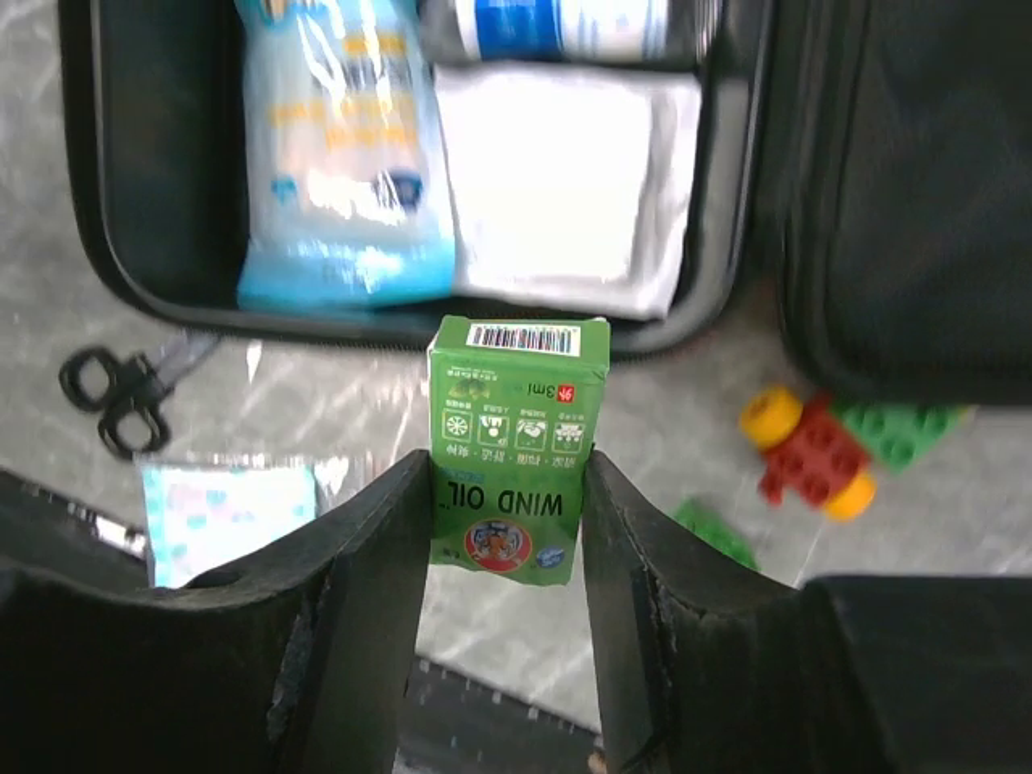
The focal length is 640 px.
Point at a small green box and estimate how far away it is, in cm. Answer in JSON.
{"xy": [513, 386], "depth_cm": 12.5}
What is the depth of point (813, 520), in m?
0.300
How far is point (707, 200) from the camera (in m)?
0.258
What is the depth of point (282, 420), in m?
0.314
